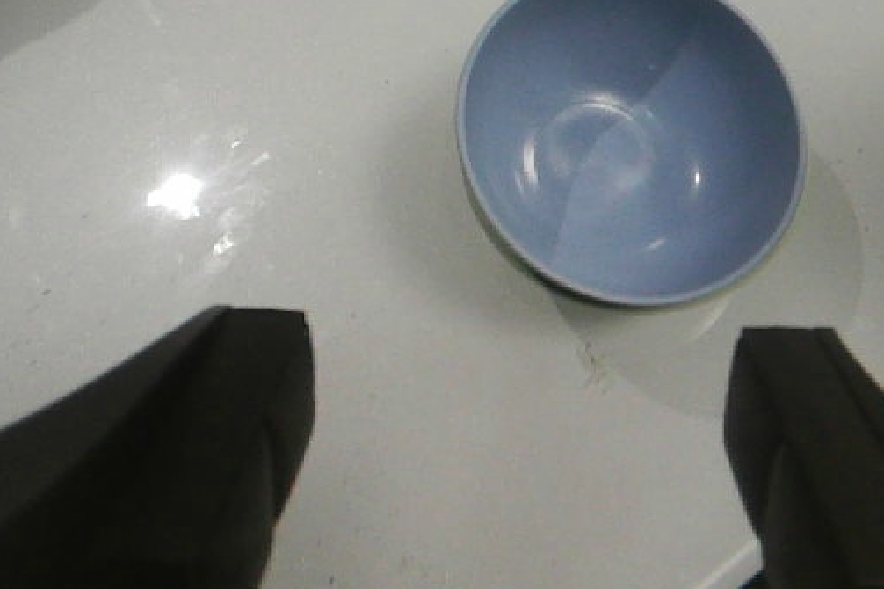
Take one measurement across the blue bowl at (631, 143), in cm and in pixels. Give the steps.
Actual span ~ 13.2 cm
Edges: (501, 8), (757, 264)
Span in the image = sqrt((757 - 501)**2 + (264 - 8)**2) = 362 px
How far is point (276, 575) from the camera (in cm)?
33.4
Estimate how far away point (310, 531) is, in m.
0.340
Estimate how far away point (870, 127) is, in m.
0.396
